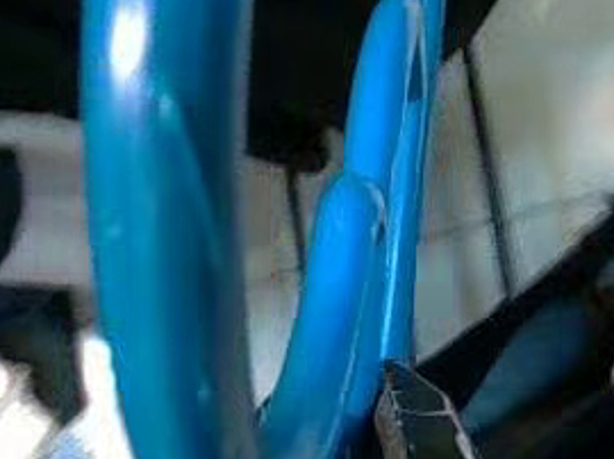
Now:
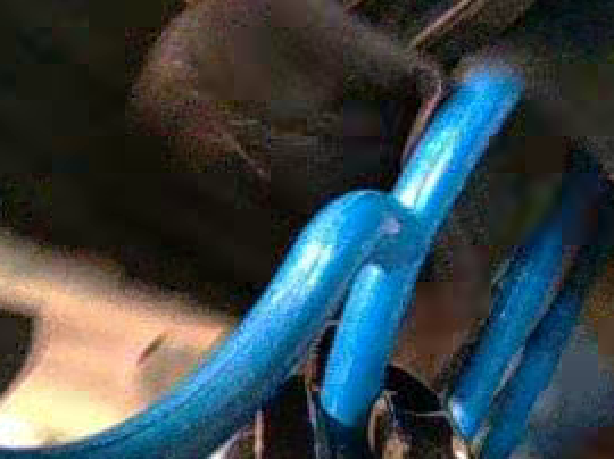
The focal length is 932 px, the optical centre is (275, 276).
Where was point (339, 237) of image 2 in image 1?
moved
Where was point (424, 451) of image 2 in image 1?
on the gripper
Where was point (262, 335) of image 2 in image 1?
moved
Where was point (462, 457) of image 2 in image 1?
on the gripper
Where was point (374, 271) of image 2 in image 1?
moved
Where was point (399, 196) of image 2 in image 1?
moved
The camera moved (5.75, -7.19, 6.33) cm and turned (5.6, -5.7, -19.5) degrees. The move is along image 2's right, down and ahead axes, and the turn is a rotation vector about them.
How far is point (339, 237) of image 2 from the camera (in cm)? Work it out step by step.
Same point in image 1: it moved, so can't triangulate
Depth by eye ≈ 8.3 cm
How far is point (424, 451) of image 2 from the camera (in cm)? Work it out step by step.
Same point in image 1: it moves with the camera, so can't triangulate
Depth by eye ≈ 8.4 cm
